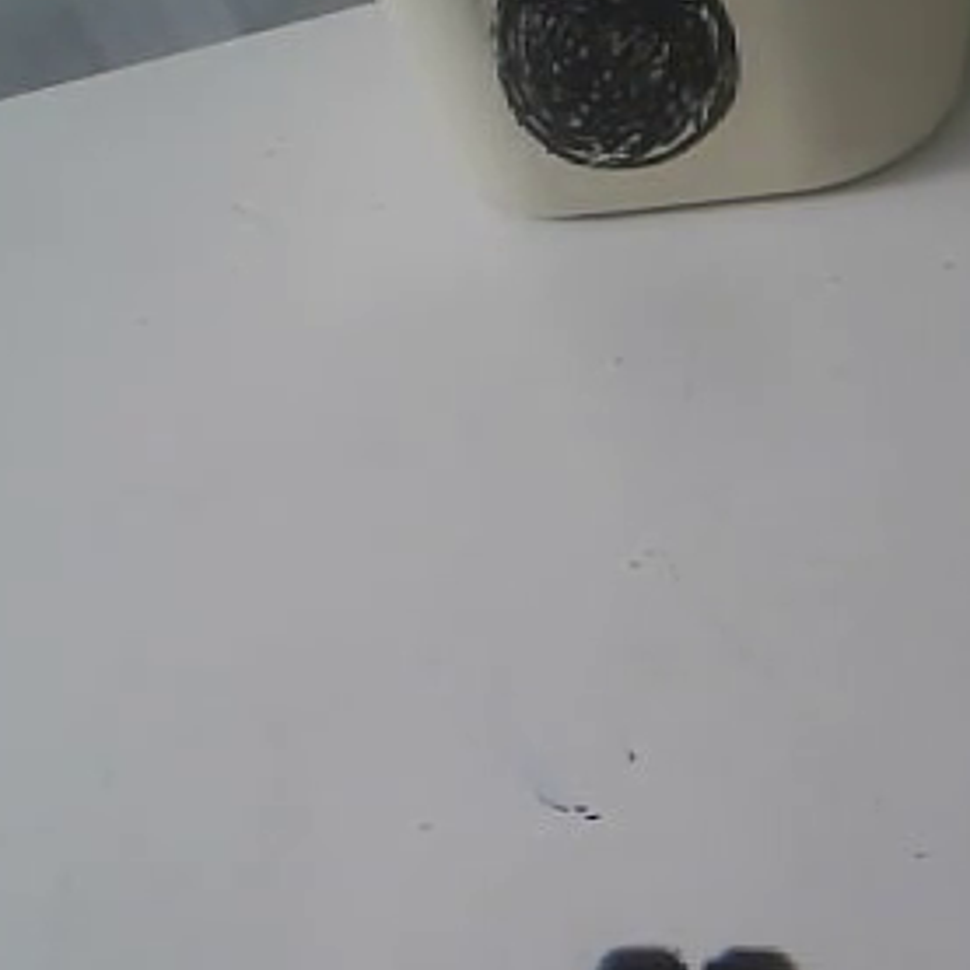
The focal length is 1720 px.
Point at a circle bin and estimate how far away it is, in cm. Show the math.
Pixel: (681, 29)
Edges: (400, 35), (968, 35)
Apparent size = 968 - 400 = 568 px
Physical size ≈ 15.5 cm
Depth = focal length * physical size / apparent size = 1720 * 15.5 / 568 = 46.9 cm
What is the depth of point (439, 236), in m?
0.52
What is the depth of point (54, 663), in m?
0.40
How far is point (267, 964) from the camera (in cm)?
31.5
